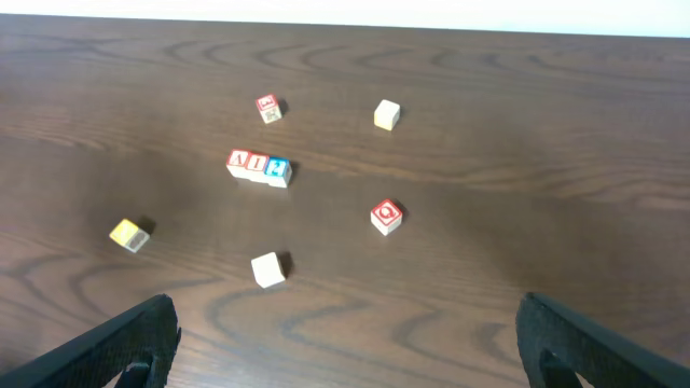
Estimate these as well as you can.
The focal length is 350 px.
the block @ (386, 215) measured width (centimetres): 3.6
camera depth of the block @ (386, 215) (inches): 17.9
